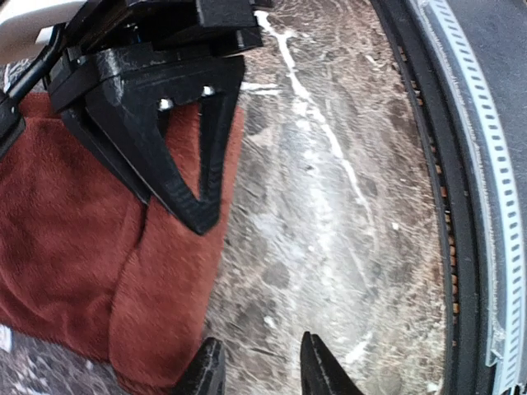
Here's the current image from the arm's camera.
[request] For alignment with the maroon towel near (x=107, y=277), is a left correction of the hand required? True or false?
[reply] true
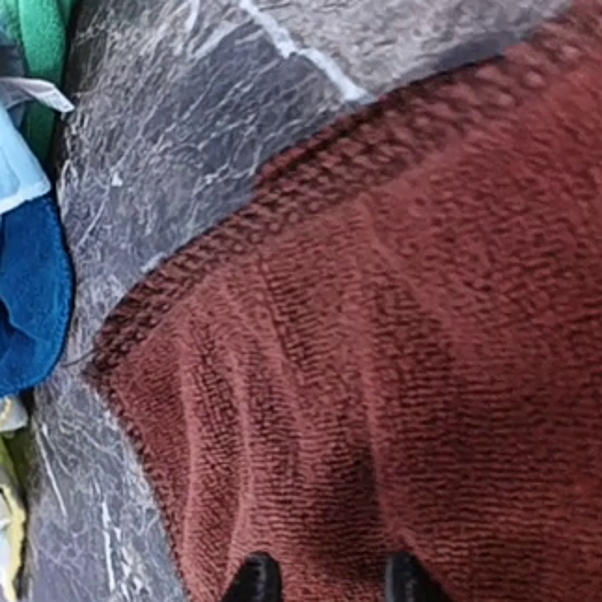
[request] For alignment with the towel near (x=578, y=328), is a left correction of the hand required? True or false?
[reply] false
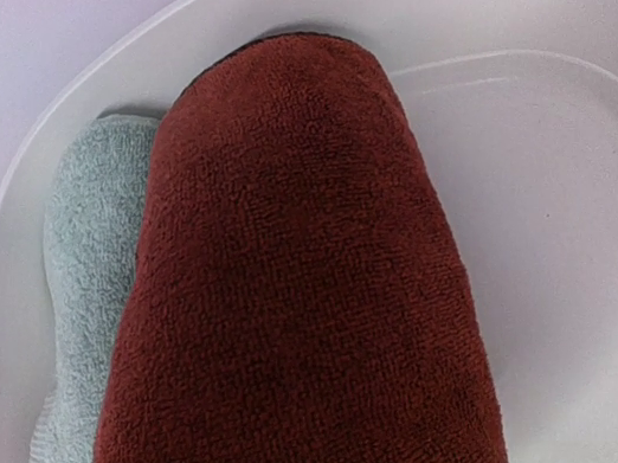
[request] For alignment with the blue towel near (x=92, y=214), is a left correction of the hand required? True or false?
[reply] true
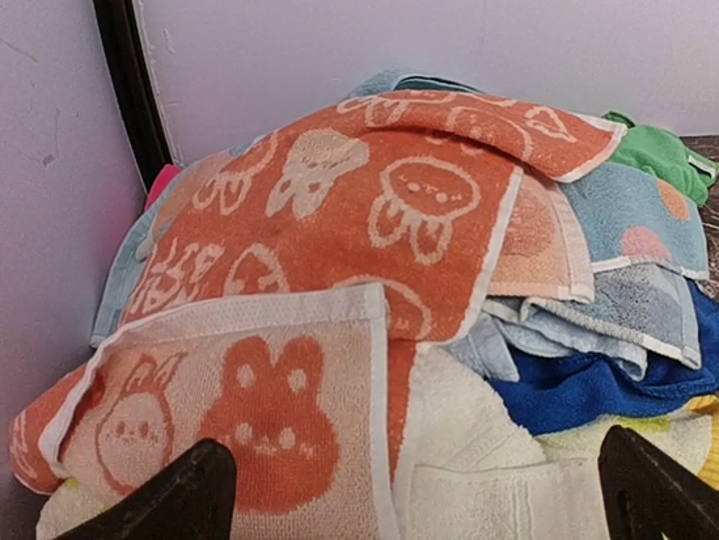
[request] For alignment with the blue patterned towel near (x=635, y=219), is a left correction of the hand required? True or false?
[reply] false
